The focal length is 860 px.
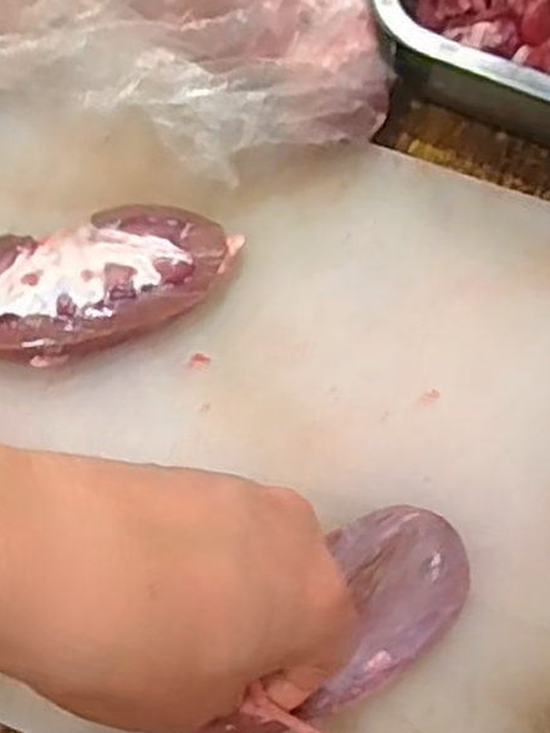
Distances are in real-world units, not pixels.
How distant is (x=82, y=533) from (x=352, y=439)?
175 mm

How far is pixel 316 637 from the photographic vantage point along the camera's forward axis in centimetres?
20.9

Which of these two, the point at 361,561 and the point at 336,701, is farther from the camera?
the point at 361,561

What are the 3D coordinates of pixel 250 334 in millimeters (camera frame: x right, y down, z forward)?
(-10, -11, 357)

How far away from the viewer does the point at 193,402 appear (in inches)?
13.31

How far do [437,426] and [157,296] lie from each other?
0.122 meters

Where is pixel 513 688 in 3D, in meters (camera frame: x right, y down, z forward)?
(0.083, 0.112, 0.285)

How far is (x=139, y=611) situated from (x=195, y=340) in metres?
0.183

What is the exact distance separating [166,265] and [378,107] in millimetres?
124

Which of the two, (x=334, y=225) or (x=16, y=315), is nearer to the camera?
(x=16, y=315)

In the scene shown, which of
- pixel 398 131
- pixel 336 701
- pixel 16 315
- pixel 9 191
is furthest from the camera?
pixel 398 131

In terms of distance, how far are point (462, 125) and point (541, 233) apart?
0.266ft

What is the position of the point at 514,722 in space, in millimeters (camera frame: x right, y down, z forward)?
(82, 121, 278)

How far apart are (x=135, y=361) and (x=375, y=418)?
9.8 cm

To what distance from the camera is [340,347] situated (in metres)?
0.359

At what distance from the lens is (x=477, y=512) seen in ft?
1.057

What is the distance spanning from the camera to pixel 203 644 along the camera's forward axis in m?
0.187

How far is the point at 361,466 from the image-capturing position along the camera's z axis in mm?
331

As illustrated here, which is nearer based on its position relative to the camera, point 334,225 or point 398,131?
point 334,225

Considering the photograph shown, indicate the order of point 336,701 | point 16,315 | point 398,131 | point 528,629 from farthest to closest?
point 398,131 → point 16,315 → point 528,629 → point 336,701

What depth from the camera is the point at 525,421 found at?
0.343m

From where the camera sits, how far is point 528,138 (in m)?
0.440

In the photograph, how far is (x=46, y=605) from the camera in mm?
167
